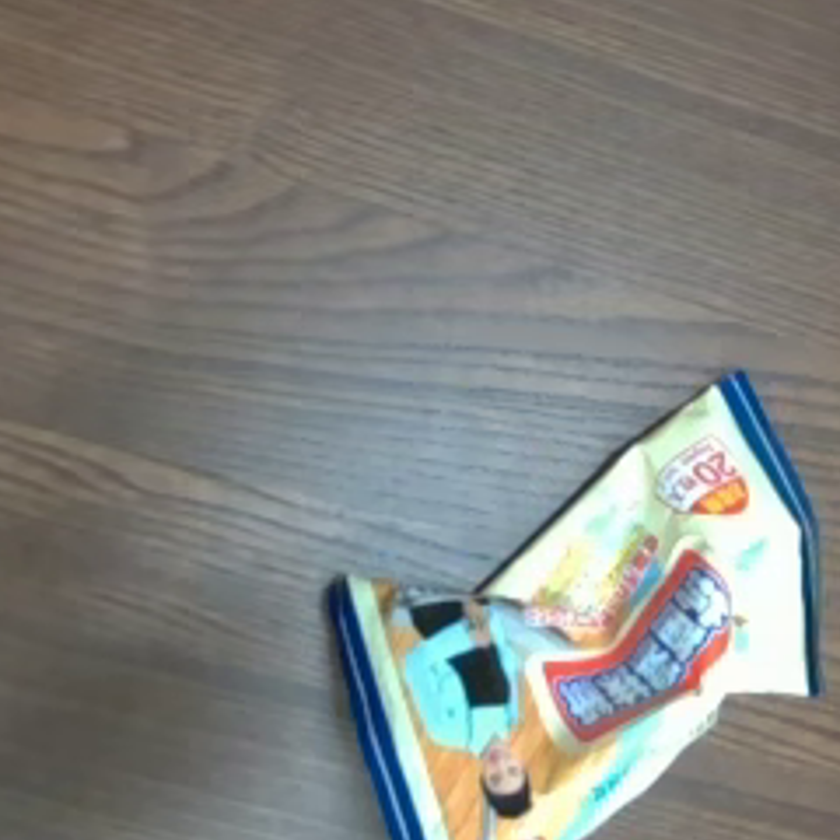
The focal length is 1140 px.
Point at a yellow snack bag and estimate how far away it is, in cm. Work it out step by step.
Position in the image: (540, 684)
Opposite edges: (374, 777), (816, 542)
Size in the image = √((816 - 374)² + (777 - 542)²) = 501 px
Physical size ≈ 19.6 cm
Depth = focal length · physical size / size in the image = 1140 · 19.6 / 501 = 44.6 cm
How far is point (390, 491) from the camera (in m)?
0.458
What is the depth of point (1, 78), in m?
0.437
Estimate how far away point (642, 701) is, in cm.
40.7
